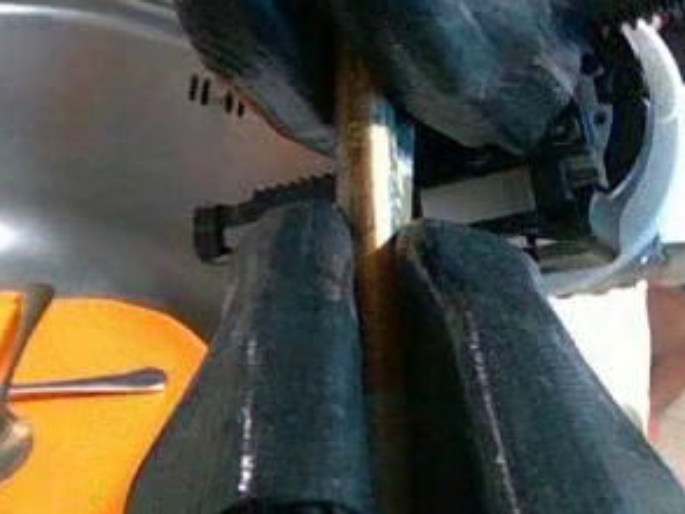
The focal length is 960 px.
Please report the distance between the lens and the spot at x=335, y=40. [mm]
114
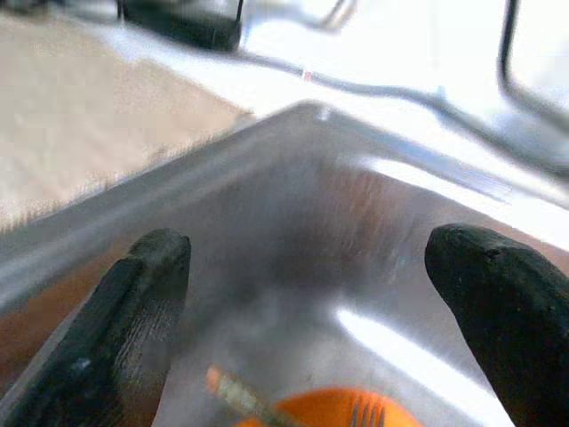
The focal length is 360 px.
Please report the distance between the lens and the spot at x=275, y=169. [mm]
252
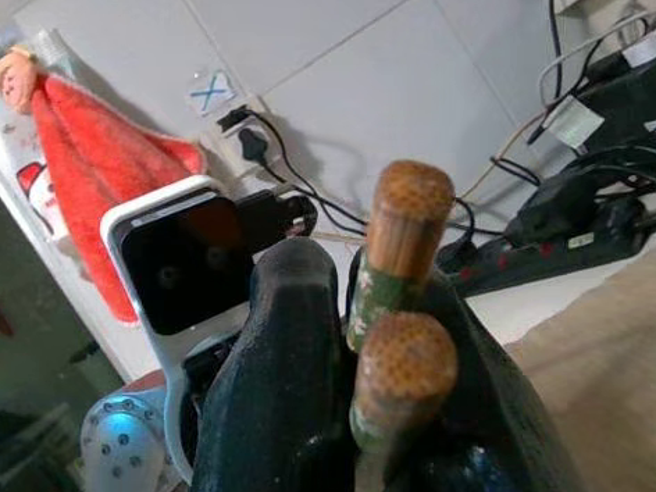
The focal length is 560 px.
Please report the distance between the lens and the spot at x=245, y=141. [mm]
713
